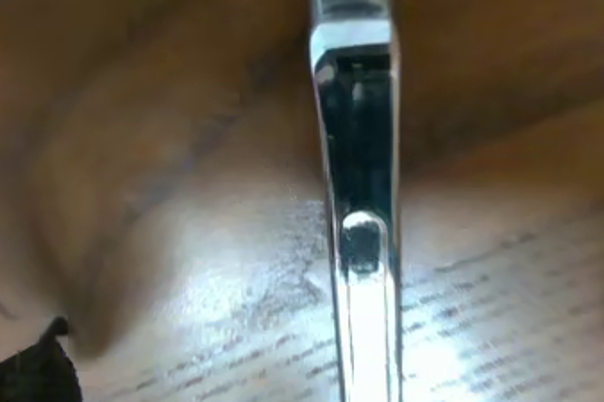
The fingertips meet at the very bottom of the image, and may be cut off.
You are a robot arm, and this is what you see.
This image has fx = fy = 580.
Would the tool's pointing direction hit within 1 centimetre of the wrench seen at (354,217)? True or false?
False.
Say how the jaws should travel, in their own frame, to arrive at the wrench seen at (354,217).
0.001 m right, then 0.029 m up, then 0.005 m forward.
